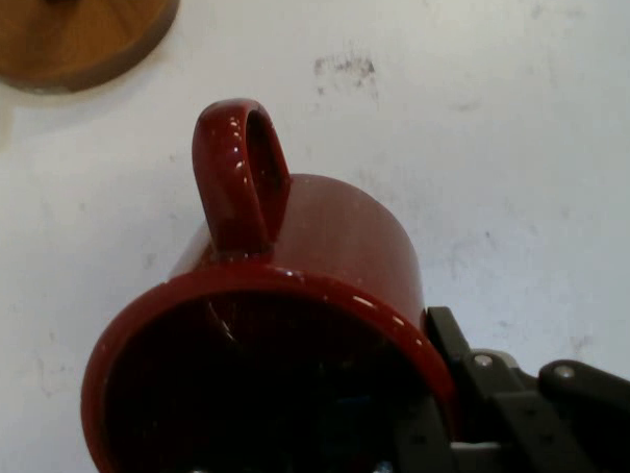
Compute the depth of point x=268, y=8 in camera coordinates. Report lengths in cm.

about 38.7 centimetres

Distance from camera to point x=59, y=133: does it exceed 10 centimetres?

yes

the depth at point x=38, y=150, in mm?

about 366 millimetres

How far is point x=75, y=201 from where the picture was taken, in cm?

about 34.8 centimetres

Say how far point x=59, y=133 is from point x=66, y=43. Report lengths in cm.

about 5.5 centimetres

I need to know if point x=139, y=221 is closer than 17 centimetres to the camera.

no

